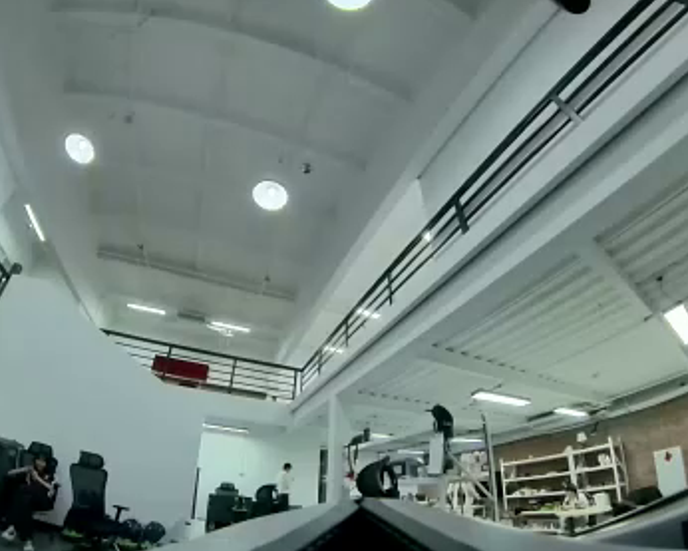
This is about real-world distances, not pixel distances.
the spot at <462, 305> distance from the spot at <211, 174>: 486 cm
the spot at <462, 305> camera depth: 217 cm
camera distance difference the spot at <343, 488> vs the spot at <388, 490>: 201 cm
